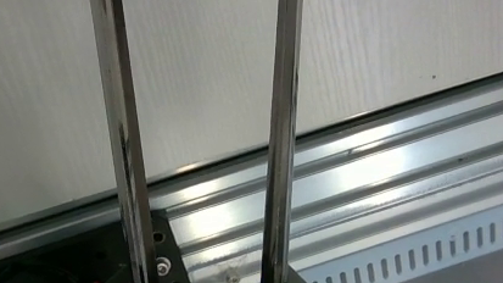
(1) Tell me whether the metal rail at (393, 184) is left or right of the end effector.
Solution: right
